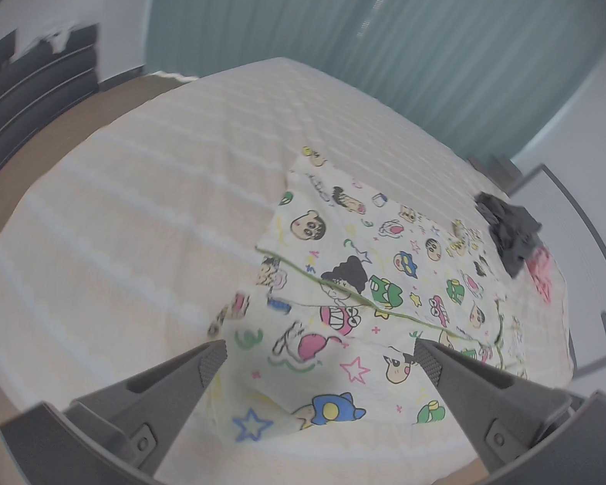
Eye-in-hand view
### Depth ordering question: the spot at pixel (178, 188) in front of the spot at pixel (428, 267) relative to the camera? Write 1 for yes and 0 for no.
1

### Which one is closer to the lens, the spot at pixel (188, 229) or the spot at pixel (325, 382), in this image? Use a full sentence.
Looking at the spot at pixel (188, 229) and the spot at pixel (325, 382), what sits nearer the lens is the spot at pixel (325, 382).

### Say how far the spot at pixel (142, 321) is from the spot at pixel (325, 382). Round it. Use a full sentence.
A straight line from the spot at pixel (142, 321) to the spot at pixel (325, 382) would be 7 in long.

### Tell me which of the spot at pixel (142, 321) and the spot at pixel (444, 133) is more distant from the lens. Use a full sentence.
Of the spot at pixel (142, 321) and the spot at pixel (444, 133), the one farther from the camera is the spot at pixel (444, 133).

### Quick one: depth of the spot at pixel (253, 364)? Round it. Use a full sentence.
The spot at pixel (253, 364) sits 6 in from the camera.

